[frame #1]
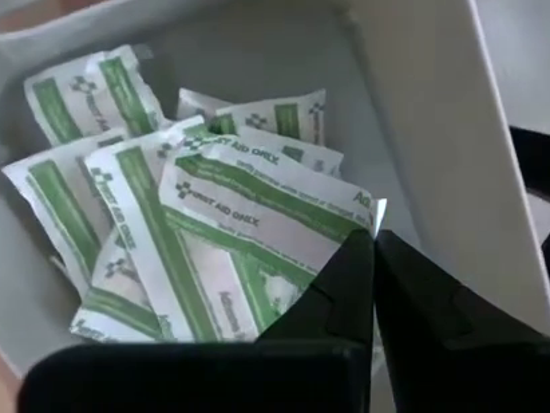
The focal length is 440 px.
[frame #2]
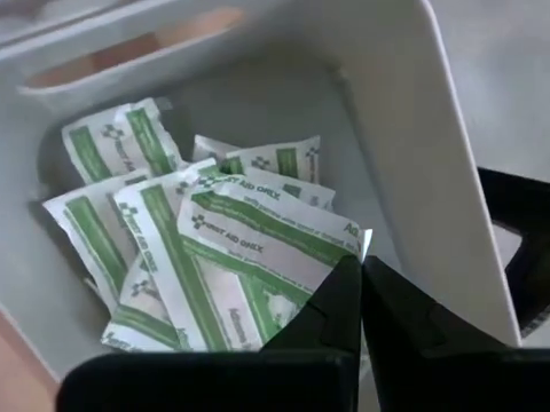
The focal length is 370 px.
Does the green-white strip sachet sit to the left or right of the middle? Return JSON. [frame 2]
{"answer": "left"}
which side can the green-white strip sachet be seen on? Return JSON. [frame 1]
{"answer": "left"}
